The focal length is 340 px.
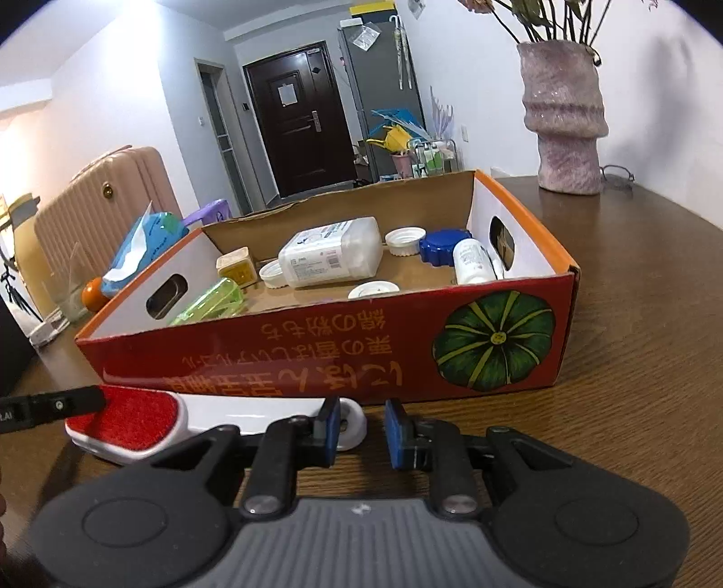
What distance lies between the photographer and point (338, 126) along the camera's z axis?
400.6 cm

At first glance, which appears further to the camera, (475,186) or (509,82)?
(509,82)

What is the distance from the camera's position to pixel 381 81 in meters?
2.301

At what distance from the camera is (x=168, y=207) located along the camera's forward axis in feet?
1.704

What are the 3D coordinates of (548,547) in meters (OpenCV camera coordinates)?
(0.031, 0.036, 0.040)

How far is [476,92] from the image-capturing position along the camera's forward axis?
1171 millimetres

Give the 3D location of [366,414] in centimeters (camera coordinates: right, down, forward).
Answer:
(0.2, 4.7, 17.8)

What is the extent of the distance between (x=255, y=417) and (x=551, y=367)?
14.9cm

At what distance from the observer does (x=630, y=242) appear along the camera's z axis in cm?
26.6

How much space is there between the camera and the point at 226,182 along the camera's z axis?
304.0cm

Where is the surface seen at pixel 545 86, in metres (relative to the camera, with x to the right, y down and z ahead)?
(0.254, -0.334, 0.325)

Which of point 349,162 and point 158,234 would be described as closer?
point 158,234

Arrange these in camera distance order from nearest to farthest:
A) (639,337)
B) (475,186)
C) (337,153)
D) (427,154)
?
(639,337), (475,186), (427,154), (337,153)

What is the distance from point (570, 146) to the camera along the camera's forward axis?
36.7cm

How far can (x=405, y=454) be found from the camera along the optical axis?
9.1cm

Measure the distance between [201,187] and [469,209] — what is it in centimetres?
289.4

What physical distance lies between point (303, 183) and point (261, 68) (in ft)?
6.152

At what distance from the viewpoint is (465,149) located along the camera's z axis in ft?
5.252

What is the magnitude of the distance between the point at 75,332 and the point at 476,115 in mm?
1669

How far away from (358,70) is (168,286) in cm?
288.2

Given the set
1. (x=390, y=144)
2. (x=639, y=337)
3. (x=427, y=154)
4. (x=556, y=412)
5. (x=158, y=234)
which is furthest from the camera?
(x=390, y=144)

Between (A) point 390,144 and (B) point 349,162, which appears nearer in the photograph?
(A) point 390,144

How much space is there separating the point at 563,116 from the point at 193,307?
513 millimetres
